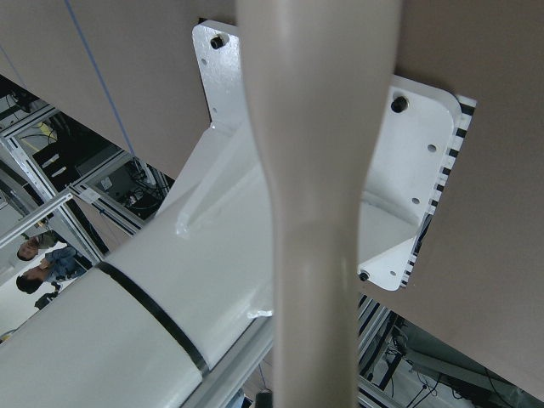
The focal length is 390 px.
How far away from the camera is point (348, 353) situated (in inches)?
5.49

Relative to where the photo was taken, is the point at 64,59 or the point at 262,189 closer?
the point at 262,189

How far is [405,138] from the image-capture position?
299 millimetres

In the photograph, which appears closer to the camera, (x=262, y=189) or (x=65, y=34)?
(x=262, y=189)

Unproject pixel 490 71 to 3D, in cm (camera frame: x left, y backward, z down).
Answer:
(-13.5, -24.3, -8.1)

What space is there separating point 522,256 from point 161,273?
11.17 inches

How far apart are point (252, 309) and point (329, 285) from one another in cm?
15.6

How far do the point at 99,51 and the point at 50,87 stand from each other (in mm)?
299

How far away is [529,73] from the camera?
9.07 inches

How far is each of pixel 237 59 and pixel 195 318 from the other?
0.232 metres

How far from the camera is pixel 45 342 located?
0.239m

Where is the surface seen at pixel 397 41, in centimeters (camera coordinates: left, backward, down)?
(-7.5, -23.7, -9.8)

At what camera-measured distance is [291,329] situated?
0.465 feet

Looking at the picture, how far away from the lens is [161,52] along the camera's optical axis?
0.458m

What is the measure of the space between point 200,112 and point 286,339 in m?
0.397

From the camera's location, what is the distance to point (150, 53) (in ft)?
1.560

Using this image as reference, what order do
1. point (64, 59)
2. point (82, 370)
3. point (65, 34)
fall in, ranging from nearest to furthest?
point (82, 370) → point (65, 34) → point (64, 59)

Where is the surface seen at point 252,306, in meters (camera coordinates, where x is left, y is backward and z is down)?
(0.016, -0.303, 0.080)

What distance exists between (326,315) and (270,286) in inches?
6.59

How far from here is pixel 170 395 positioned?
0.852 feet

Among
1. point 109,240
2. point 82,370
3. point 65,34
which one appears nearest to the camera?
point 82,370

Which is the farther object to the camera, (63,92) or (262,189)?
(63,92)

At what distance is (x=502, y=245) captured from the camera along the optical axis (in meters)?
0.325
